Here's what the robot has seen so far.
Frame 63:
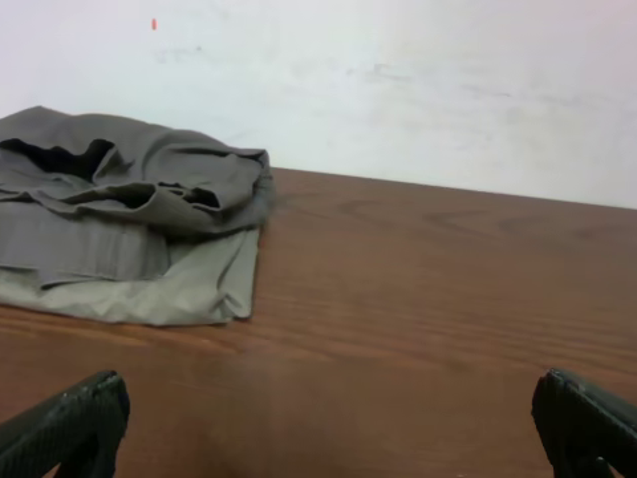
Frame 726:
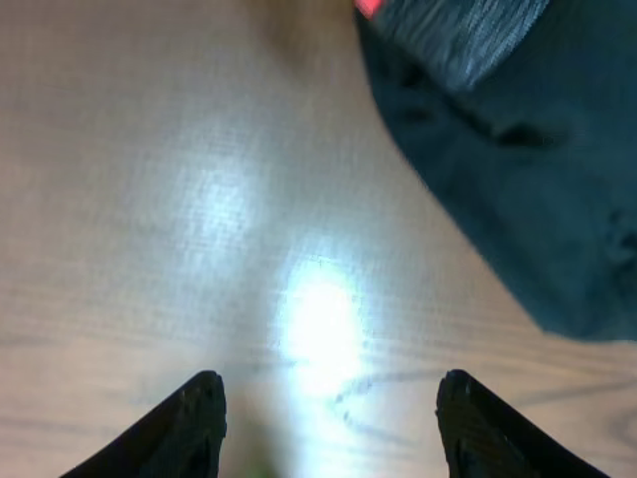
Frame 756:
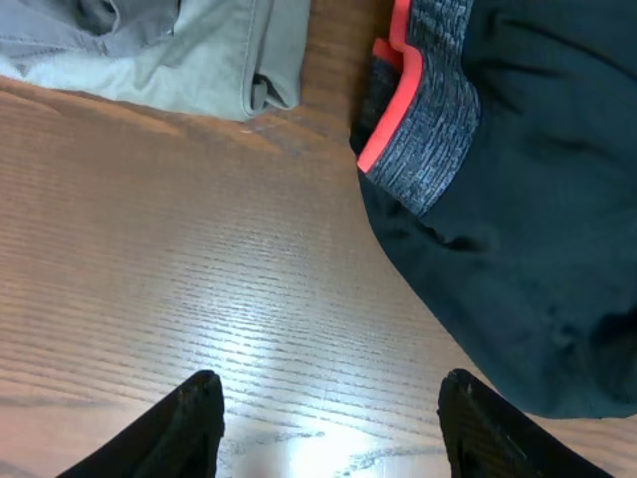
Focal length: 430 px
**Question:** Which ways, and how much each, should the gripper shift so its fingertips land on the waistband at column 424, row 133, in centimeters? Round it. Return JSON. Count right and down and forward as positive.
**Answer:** {"right_cm": 5, "down_cm": -2, "forward_cm": 16}

